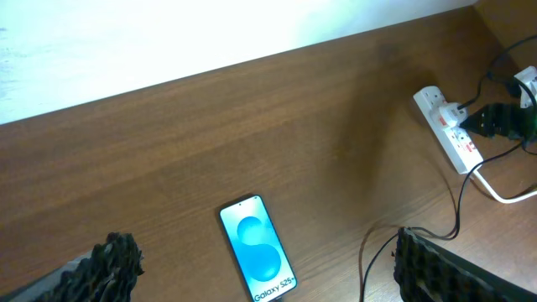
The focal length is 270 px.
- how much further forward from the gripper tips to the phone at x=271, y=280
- ~0.221 metres
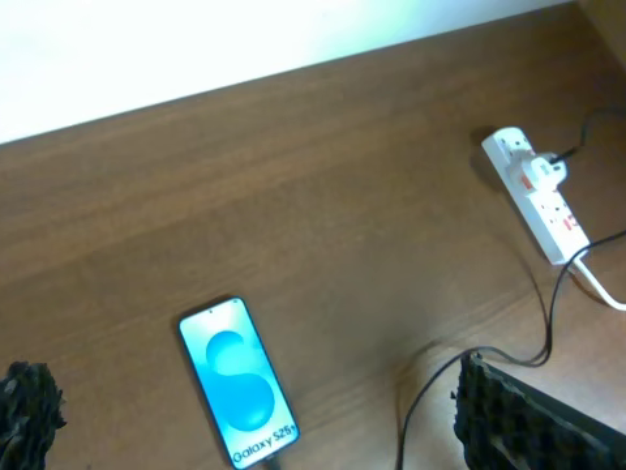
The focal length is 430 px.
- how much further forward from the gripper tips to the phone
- ~0.267 metres
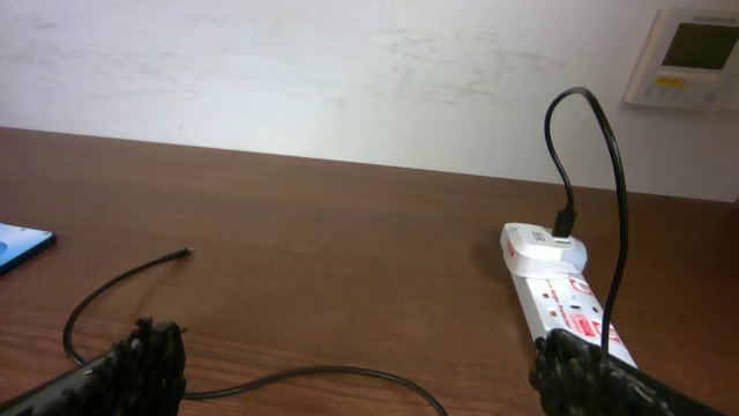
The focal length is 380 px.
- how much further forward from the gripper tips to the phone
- ~0.249 metres
